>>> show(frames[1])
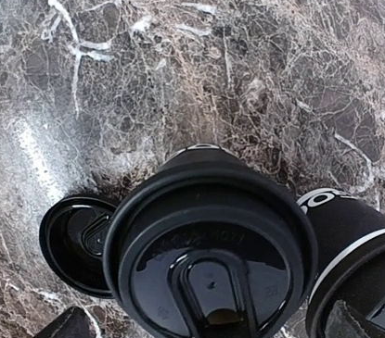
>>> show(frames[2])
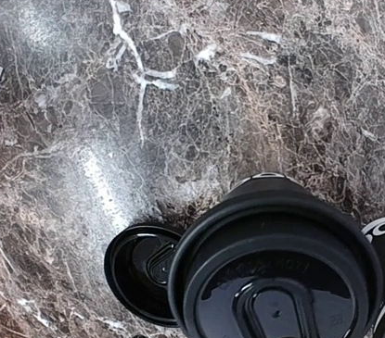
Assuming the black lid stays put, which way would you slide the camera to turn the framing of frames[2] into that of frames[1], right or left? right
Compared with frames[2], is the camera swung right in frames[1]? yes
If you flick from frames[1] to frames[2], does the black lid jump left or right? right
